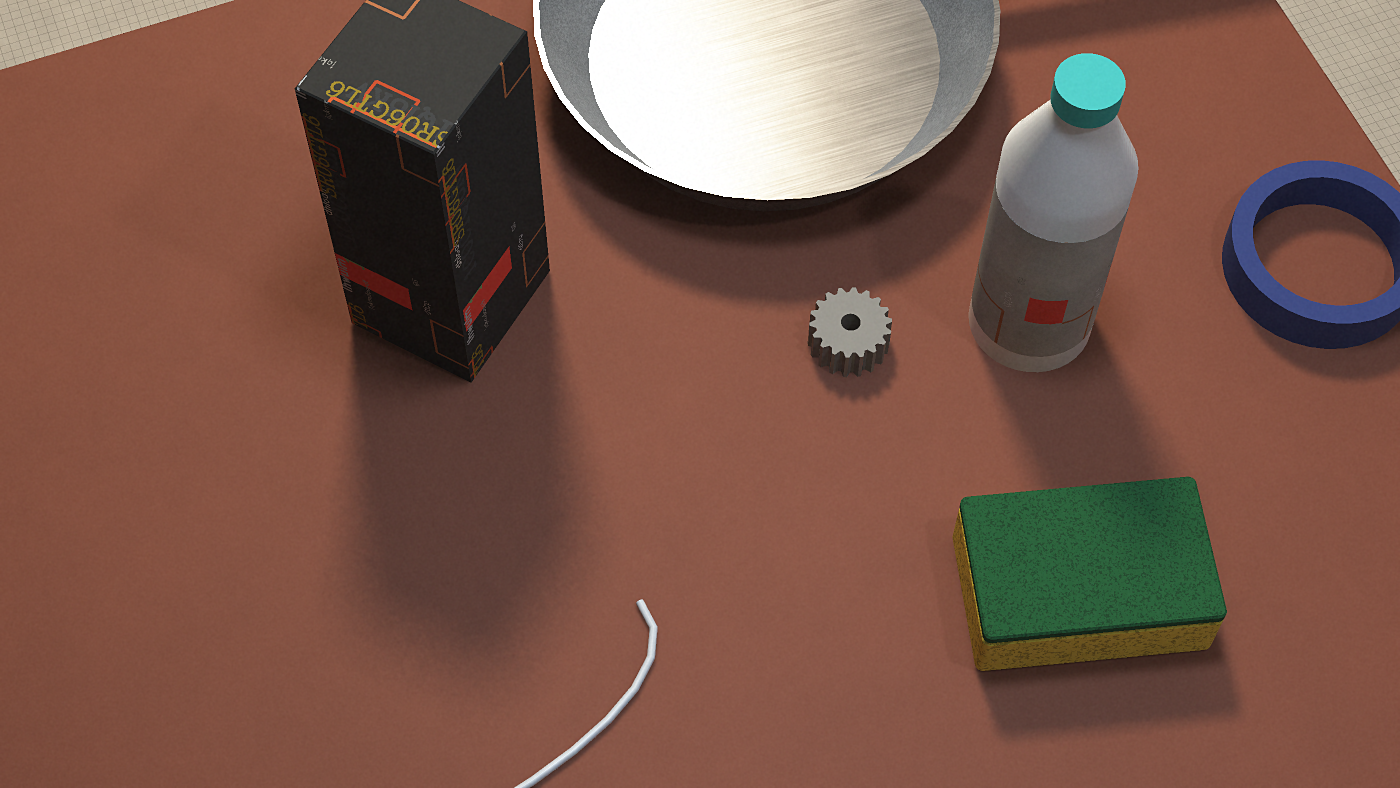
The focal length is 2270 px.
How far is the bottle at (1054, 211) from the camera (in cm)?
100.7
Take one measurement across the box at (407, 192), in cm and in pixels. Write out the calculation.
Physical size ≈ 10.2 cm
Edges: (322, 200), (540, 180)
Apparent size = √((540 − 322)² + (200 − 180)²) = 219 px
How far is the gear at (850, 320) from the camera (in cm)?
114.8
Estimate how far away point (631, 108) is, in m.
1.186
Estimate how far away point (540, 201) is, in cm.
108.3
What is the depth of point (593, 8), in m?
1.213
